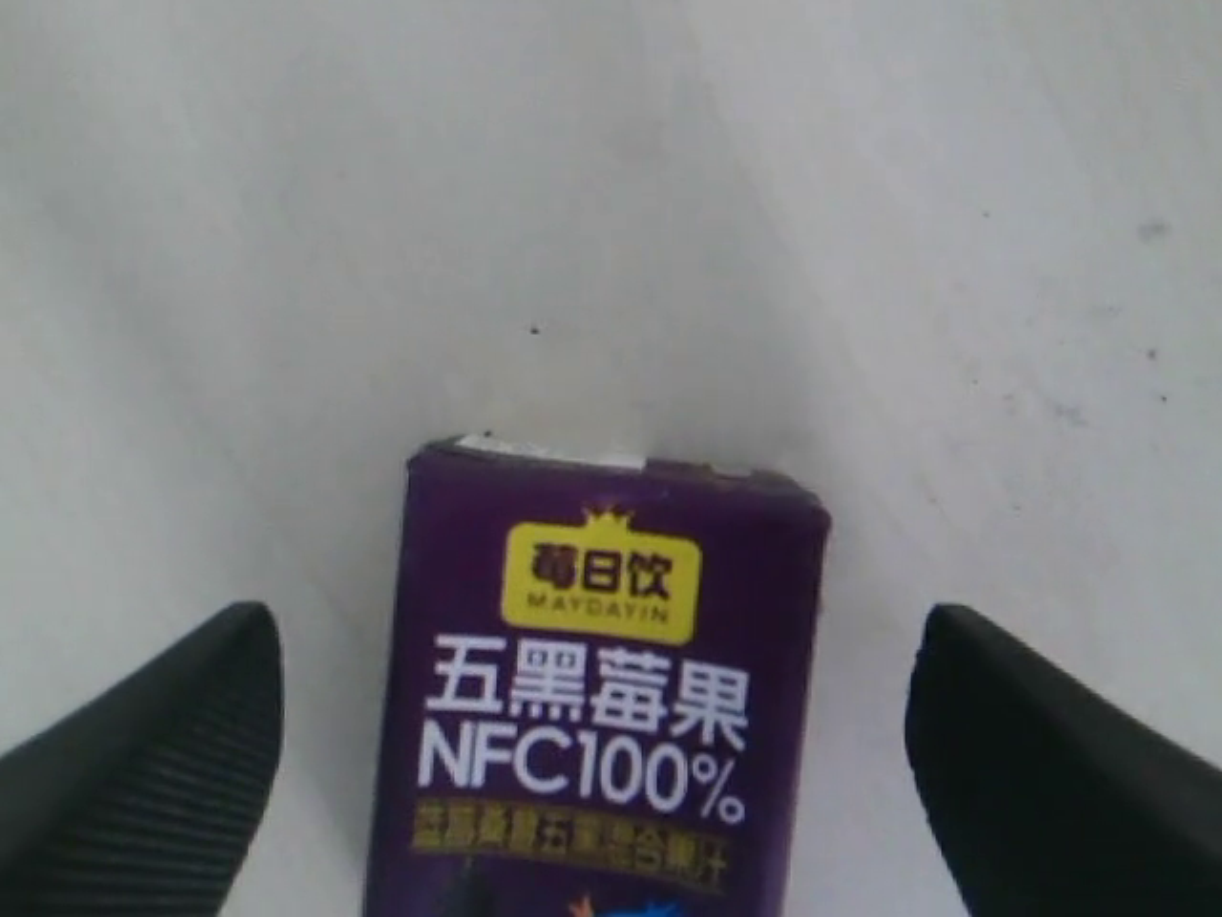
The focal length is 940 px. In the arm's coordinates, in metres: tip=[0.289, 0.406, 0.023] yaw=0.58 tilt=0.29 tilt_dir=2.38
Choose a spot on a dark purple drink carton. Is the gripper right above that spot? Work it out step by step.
Dark purple drink carton: pixel (600, 688)
Spot straight below the gripper: (602, 667)
Offset right in the image: about 0.001 m
Offset up in the image: about 0.001 m
Image right, in the arm's axes = (cos(yaw), sin(yaw)) = (cos(0.58), sin(0.58)) = (0.836, 0.548)
Image up, in the arm's axes = (-sin(yaw), cos(yaw)) = (-0.548, 0.836)
Move = offset right * image right + offset up * image up = 0.001 * (0.836, 0.548) + 0.001 * (-0.548, 0.836) = (0.000, 0.001) m
New position = tip + move = (0.289, 0.406) + (0.000, 0.001) = (0.289, 0.407) m
Distance to move = sqrt(0.000^2 + 0.001^2) = 0.001 m
Lined up (within 0.02 m)? 0.001 < 0.02, so yes
